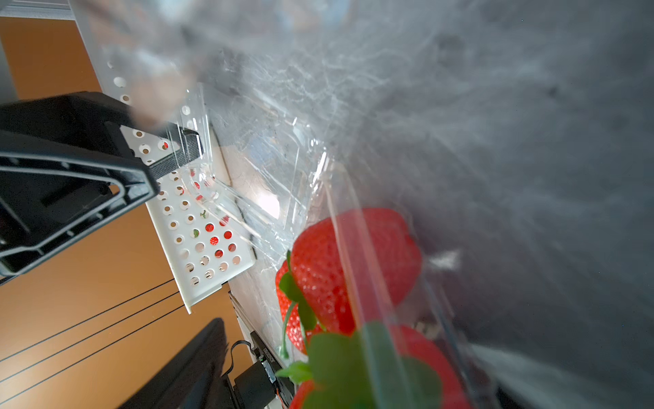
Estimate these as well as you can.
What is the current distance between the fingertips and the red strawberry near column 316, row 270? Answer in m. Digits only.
0.033

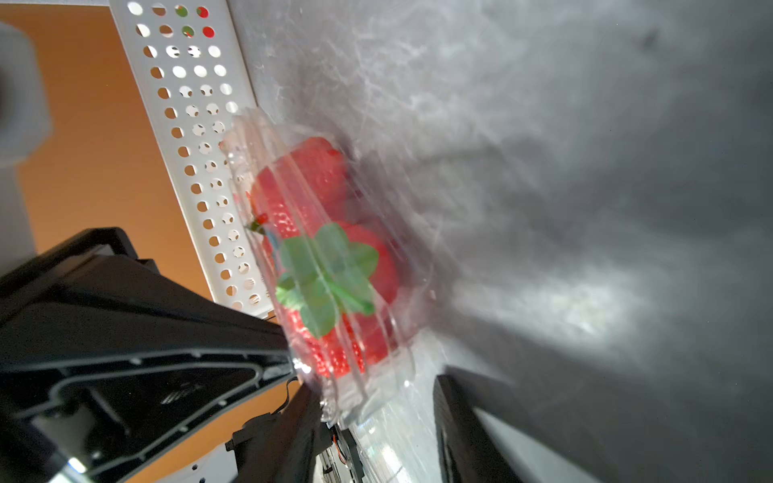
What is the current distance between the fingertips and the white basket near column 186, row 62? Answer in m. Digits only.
0.276

